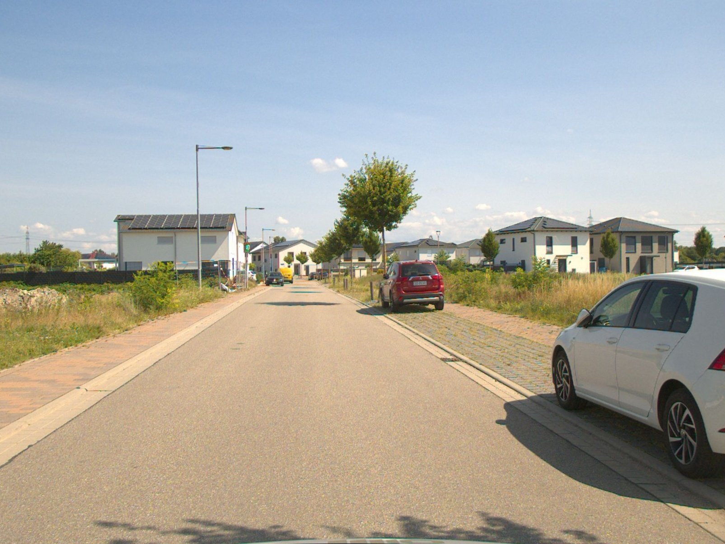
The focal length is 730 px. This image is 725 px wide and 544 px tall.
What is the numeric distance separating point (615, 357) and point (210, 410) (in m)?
4.17

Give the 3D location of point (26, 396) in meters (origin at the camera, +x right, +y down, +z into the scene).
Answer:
(-3.97, 1.41, 8.57)

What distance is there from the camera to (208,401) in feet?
27.5

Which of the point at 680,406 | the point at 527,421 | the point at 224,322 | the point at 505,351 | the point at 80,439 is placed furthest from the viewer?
the point at 224,322

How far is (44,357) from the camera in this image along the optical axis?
1229cm

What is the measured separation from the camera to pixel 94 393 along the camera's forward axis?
891cm

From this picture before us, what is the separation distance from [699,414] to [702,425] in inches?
5.1

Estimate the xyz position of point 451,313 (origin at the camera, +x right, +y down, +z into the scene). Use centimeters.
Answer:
(278, 124, 2283)

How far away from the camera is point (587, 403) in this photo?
26.2 feet

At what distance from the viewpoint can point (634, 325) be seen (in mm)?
6672

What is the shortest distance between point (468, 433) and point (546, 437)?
72 cm

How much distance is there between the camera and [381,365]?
11712mm

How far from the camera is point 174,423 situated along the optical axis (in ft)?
23.5

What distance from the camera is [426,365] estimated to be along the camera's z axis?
1169cm

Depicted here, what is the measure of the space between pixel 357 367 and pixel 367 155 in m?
21.1

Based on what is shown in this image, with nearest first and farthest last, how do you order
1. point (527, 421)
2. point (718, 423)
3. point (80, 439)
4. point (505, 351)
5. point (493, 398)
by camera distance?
point (718, 423) < point (80, 439) < point (527, 421) < point (493, 398) < point (505, 351)

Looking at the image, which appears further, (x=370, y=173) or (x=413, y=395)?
(x=370, y=173)

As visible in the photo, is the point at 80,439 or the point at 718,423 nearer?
the point at 718,423

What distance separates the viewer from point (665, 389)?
19.3 feet

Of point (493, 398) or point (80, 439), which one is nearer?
point (80, 439)

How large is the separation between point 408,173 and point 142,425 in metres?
24.8

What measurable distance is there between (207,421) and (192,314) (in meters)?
16.8

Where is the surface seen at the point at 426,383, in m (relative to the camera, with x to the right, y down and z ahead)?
(0.86, 1.43, 9.87)
